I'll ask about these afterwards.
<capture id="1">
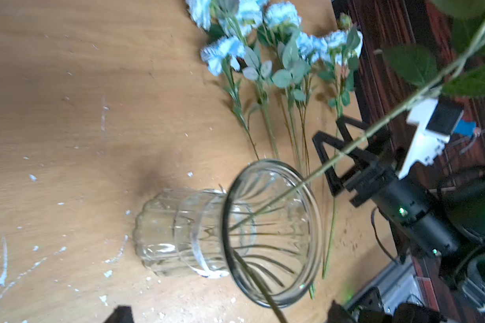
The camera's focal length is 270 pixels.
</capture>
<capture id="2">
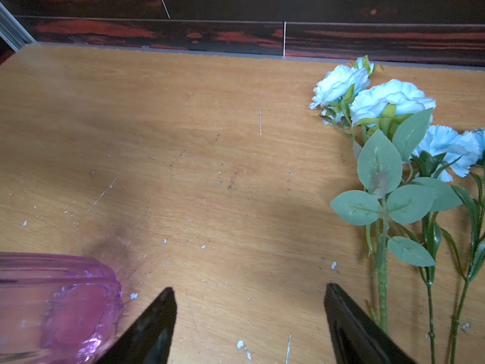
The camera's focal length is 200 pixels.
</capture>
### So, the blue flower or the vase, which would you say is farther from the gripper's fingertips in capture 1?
the blue flower

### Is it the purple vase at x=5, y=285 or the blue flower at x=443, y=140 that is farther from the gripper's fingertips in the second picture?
the blue flower

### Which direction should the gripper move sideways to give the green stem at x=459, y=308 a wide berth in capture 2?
left

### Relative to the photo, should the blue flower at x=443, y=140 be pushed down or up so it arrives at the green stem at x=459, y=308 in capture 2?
down

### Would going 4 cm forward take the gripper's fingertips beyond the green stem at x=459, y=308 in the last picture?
no

